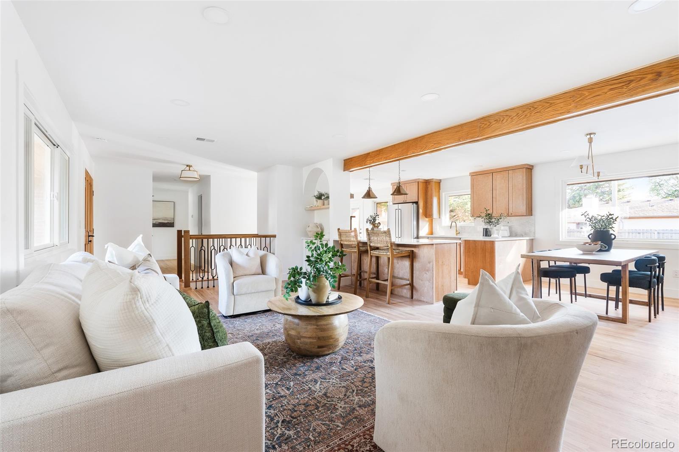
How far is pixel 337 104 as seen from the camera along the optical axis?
3.12m

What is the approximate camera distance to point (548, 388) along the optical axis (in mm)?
1093

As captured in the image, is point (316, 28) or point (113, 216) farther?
point (113, 216)

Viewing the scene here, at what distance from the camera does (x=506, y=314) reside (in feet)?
3.97

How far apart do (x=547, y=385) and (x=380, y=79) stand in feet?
7.70

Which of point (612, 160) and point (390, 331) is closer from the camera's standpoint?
point (390, 331)

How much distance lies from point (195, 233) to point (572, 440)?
31.8 feet

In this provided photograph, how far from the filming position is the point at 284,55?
2.26 meters

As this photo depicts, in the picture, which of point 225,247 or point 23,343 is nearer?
point 23,343

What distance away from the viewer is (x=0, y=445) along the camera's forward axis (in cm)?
68

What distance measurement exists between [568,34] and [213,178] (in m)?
7.23

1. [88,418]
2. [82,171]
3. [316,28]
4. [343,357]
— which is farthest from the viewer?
[82,171]

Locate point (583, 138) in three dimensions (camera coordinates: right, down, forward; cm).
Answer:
(336, -121, 430)

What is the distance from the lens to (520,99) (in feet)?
9.71

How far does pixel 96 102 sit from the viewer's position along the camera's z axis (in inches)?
126

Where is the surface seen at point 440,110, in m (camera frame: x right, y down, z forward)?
(1.05, -1.20, 3.25)

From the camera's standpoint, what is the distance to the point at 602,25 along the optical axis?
188 centimetres

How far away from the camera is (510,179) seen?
249 inches

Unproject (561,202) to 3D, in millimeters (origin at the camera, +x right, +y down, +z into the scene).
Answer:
(4173, -450, 5859)

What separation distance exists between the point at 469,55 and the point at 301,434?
2625 mm

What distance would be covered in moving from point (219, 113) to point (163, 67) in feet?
3.39

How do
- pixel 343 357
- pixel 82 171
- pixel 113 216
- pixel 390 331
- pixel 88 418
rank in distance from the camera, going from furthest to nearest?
pixel 113 216 > pixel 82 171 > pixel 343 357 > pixel 390 331 > pixel 88 418

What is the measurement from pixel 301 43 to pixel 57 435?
88.1 inches
